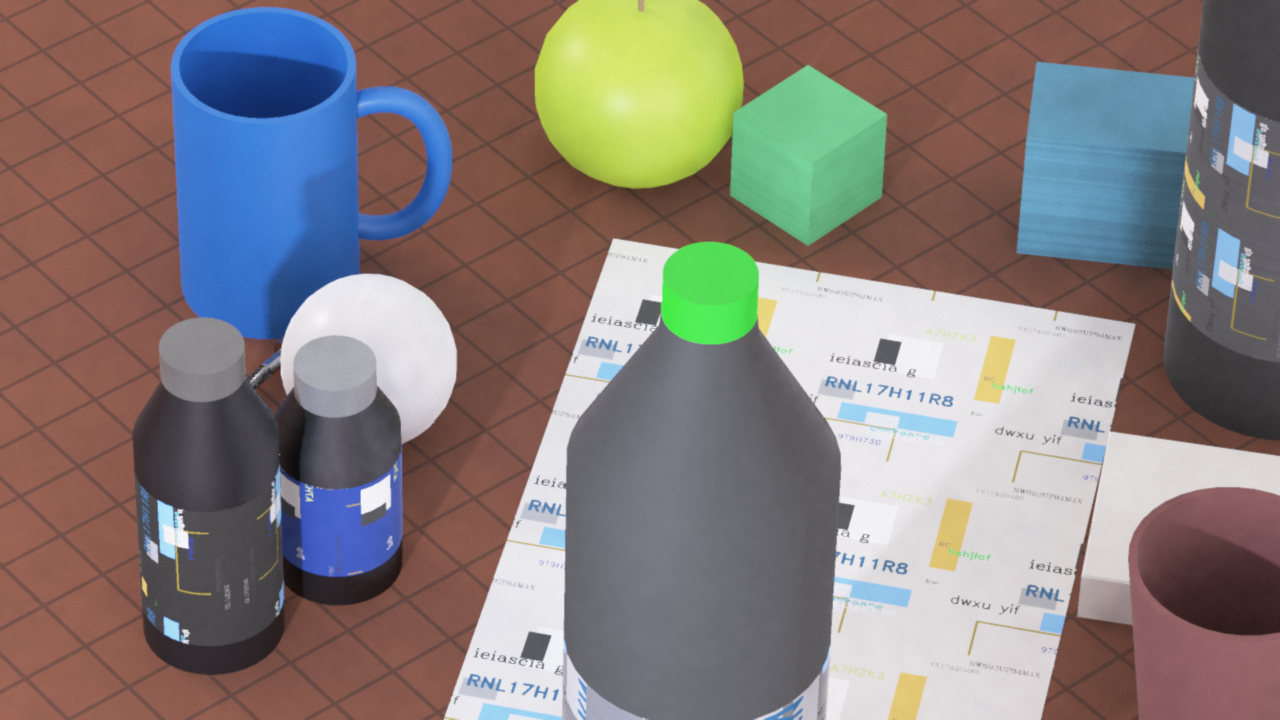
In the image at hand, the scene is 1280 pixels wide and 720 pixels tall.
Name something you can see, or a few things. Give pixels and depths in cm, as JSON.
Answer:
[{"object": "bottle", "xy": [701, 519], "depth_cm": 172.3}, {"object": "mug", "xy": [279, 164], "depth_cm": 208.5}]

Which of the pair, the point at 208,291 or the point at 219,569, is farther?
the point at 208,291

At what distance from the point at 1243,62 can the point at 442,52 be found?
40.6 centimetres

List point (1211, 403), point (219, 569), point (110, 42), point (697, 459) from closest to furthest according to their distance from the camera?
point (697, 459) → point (219, 569) → point (1211, 403) → point (110, 42)

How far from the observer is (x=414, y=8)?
7.540 feet

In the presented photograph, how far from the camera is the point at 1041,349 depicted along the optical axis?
214.8 cm

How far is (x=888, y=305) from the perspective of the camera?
2165 mm

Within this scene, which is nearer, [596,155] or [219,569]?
[219,569]

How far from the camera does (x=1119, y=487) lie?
2.059m

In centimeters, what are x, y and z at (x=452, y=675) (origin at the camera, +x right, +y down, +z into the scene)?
(-6.8, 11.5, 201.0)

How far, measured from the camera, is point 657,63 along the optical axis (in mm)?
2163

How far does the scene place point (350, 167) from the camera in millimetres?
2115

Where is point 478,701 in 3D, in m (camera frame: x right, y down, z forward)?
(-0.059, 0.124, 2.000)

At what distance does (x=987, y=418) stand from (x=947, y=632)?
11.8cm

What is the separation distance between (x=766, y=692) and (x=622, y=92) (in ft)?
1.456

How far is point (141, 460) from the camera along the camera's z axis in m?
1.952

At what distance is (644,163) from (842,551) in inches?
7.96

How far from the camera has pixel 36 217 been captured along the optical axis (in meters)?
2.194
